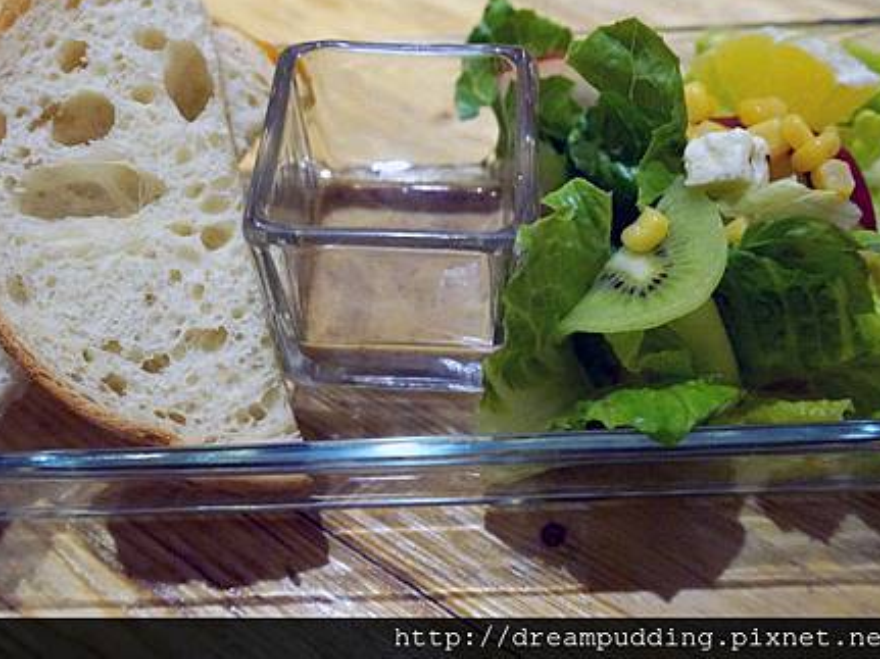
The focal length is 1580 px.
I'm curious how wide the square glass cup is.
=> 6.3 centimetres
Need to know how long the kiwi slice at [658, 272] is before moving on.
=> 4.0 centimetres
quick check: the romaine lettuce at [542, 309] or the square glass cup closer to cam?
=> The romaine lettuce
